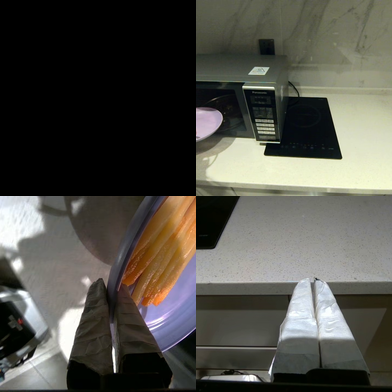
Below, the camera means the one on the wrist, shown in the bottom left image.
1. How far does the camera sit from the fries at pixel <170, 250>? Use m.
The fries at pixel <170, 250> sits about 0.15 meters away.
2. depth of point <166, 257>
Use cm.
Its depth is about 15 centimeters.
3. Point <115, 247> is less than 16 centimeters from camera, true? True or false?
False.
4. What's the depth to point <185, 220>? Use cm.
I'd estimate 15 centimeters.
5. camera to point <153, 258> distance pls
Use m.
The camera is 0.14 meters from point <153, 258>.
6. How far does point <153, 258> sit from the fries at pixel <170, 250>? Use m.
Roughly 0.02 meters.
